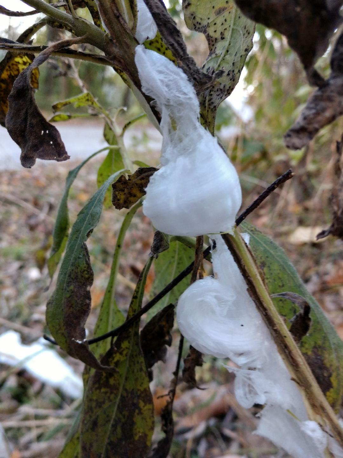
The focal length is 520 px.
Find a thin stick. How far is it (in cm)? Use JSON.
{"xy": [184, 271], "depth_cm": 30.4}
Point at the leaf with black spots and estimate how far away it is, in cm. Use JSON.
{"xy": [76, 284], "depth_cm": 27.3}
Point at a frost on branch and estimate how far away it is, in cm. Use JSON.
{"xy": [185, 158], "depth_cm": 23.6}
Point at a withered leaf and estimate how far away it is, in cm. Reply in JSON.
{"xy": [33, 118], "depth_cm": 25.8}
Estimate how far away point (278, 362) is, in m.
0.264
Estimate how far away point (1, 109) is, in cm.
31.8
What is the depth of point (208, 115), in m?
0.254
